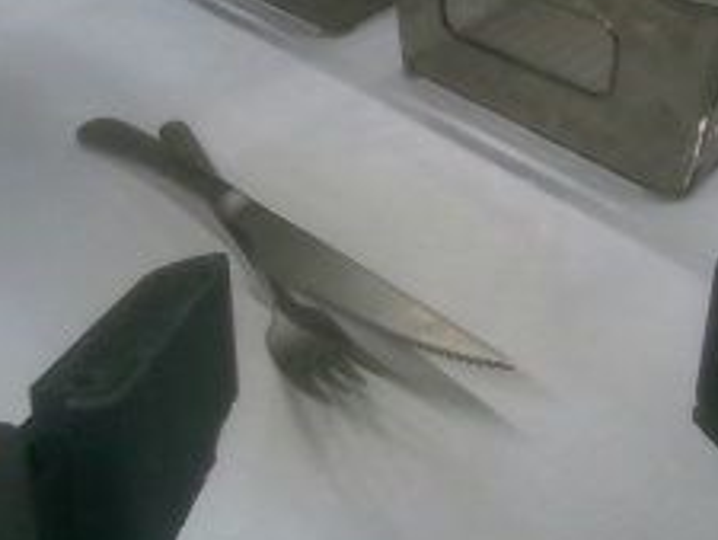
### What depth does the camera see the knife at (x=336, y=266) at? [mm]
249 mm

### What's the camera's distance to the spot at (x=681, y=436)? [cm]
19.0 cm

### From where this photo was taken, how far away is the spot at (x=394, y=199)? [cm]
27.0 cm

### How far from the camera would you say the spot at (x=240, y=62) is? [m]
0.353 m

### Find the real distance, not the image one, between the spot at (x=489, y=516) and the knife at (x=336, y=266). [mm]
103 mm

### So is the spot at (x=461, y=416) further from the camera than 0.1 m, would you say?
yes

